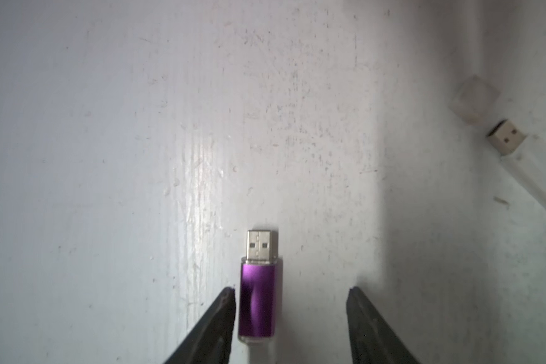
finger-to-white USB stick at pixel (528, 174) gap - 12.8 cm
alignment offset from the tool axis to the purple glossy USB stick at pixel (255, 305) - Left by 1.7 cm / down by 0.6 cm
